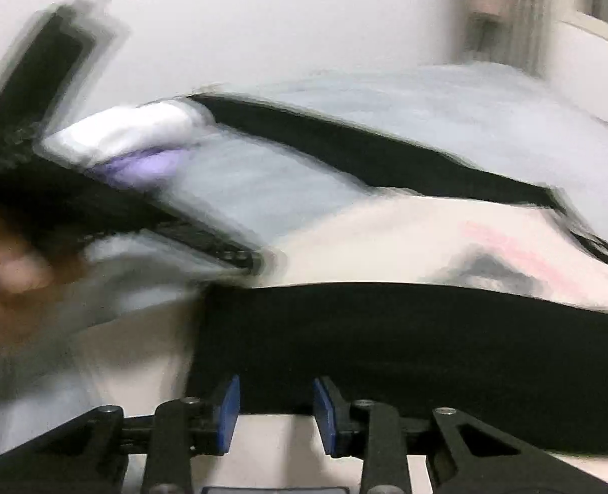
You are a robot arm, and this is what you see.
more remote of the surface at (252,434) and the surface at (412,5): The surface at (412,5).
the surface at (343,164) observed depth: 36.9 centimeters.
range to the surface at (325,321): 20.8 centimeters.
greater camera distance (the surface at (489,115), the surface at (435,306)): The surface at (489,115).
the surface at (435,306) → the surface at (489,115) length: 55.2 centimeters.
distance from the surface at (412,5) to the surface at (252,434): 209.9 centimeters.
